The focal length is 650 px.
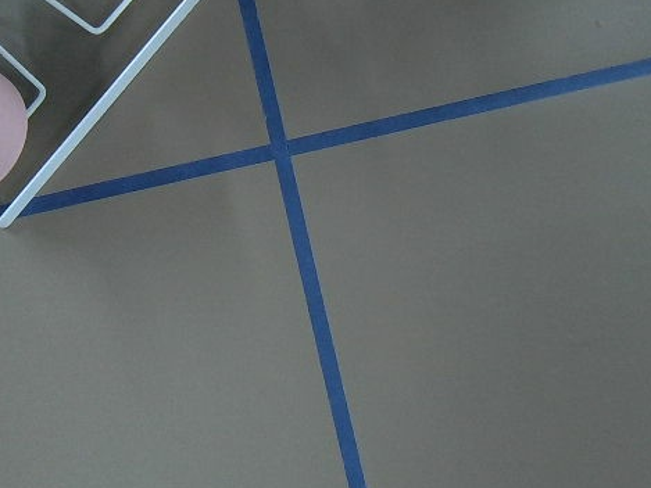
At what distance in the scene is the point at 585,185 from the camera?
0.387m

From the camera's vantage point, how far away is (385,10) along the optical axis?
391 mm

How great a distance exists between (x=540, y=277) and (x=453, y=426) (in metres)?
0.102

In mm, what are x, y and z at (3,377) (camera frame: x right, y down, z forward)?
(-188, 78, 377)

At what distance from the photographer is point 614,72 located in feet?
1.281

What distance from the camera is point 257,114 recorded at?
0.387m

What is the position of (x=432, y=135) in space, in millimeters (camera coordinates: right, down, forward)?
(64, -65, 387)

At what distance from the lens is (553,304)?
0.383 meters

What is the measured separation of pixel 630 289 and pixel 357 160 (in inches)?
7.07

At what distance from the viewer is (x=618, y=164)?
388 mm

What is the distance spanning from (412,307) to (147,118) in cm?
19.4

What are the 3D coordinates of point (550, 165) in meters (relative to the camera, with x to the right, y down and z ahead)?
(0.135, -0.047, 0.387)

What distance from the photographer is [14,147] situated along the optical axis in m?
0.313

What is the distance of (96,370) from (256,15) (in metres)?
0.232

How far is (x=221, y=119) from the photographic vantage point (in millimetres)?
386

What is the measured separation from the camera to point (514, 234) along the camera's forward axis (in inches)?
15.15

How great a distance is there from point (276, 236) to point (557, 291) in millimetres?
169

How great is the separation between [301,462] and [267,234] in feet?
0.442
